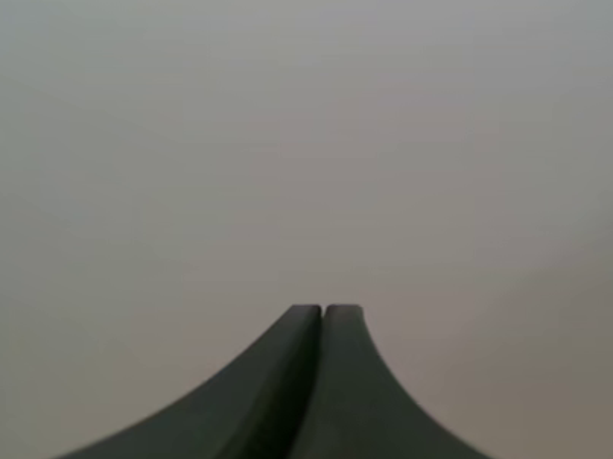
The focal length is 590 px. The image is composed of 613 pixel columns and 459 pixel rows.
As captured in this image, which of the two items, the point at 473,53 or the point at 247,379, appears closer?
the point at 247,379

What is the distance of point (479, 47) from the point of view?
17.09 inches

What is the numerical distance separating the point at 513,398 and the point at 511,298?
0.292 feet

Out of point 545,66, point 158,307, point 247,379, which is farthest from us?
point 158,307

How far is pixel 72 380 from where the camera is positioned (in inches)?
21.37

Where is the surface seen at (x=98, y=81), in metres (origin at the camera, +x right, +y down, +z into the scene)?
(-0.160, -0.116, 0.476)

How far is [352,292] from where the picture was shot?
0.493m

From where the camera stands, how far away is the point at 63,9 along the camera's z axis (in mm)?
464

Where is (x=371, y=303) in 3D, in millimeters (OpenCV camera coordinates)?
(55, 60, 493)

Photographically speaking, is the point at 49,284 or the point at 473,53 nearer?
the point at 473,53

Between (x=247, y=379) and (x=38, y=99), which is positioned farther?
(x=38, y=99)

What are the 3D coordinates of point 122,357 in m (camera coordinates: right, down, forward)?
(-0.153, 0.107, 0.532)

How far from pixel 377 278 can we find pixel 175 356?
18.4 centimetres

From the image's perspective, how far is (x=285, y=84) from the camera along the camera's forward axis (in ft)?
1.503

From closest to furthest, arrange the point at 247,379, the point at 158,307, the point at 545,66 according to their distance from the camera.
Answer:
the point at 247,379 → the point at 545,66 → the point at 158,307

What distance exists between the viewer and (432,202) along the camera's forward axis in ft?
1.532

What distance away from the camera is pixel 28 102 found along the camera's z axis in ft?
1.600

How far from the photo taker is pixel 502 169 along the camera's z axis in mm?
453

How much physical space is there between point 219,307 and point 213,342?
0.103 ft

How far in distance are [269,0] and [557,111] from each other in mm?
238

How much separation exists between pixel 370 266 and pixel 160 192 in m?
0.179

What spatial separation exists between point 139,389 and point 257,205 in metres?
0.192

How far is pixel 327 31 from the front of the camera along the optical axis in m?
0.444
